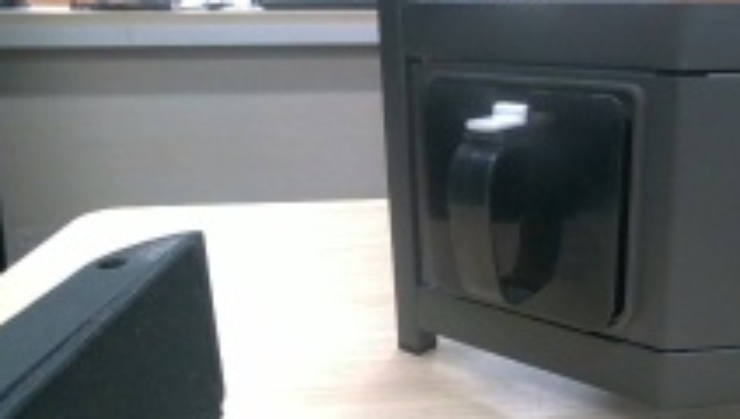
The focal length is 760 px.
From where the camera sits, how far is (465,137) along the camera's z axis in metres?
0.21

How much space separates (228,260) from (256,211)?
0.325ft

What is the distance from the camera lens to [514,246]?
0.21m

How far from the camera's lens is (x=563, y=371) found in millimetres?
231

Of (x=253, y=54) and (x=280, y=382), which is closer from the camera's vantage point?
(x=280, y=382)

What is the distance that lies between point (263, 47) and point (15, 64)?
462 mm

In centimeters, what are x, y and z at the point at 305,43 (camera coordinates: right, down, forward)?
(-12.3, -33.6, 158.3)

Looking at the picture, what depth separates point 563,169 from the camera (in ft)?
0.69

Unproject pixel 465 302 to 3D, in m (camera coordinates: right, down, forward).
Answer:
(0.033, 0.031, 0.255)

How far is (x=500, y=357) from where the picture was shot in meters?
0.27

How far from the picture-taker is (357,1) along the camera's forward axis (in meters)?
1.83

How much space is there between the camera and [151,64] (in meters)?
1.59

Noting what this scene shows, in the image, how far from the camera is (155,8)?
5.251 ft

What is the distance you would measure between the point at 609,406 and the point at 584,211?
71 millimetres

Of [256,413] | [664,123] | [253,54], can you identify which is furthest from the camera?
[253,54]

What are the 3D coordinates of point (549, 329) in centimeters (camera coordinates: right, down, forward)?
(5.6, 3.8, 23.1)

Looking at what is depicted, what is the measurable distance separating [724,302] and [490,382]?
87 millimetres

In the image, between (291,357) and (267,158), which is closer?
(291,357)

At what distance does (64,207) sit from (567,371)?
1.59 meters

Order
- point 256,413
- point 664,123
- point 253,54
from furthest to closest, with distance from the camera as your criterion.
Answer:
point 253,54 → point 256,413 → point 664,123

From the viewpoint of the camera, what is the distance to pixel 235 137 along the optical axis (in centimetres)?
163.6

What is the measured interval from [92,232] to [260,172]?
118.3 centimetres

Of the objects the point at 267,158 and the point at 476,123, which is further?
the point at 267,158
